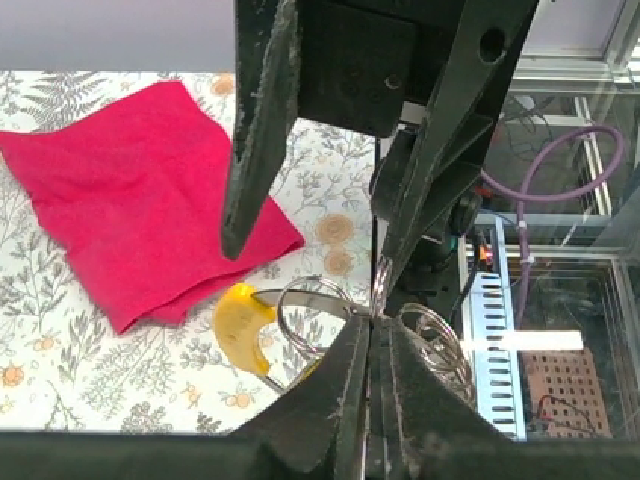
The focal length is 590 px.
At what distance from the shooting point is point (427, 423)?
0.080 m

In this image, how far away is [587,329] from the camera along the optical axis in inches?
20.58

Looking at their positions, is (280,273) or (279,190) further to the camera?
(279,190)

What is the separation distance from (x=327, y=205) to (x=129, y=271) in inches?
8.09

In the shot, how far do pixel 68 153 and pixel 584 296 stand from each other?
0.553m

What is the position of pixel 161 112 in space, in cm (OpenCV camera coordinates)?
(-18.0, -14.5, 69.9)

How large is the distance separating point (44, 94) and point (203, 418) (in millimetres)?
474

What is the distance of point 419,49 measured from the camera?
196mm

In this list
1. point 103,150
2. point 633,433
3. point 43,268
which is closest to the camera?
point 633,433

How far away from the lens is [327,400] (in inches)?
3.56

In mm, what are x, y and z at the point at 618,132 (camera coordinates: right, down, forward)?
(344, -125, 650)

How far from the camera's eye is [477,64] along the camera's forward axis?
0.539 ft

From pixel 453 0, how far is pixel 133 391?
454mm

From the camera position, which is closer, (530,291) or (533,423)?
(533,423)

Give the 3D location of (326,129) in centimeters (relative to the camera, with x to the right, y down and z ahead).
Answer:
(0.8, -12.7, 69.0)

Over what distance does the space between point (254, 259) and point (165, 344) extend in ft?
0.369

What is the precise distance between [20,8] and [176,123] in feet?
0.881

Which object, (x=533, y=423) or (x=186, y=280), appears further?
(x=186, y=280)

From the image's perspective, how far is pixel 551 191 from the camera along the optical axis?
24.40 inches

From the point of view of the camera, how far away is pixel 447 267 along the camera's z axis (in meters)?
0.564

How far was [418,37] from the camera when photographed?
0.193m

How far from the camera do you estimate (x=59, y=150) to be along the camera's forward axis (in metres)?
0.661

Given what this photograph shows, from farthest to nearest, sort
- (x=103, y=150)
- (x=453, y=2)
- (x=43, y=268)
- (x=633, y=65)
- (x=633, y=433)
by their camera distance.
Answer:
(x=633, y=65), (x=103, y=150), (x=43, y=268), (x=633, y=433), (x=453, y=2)
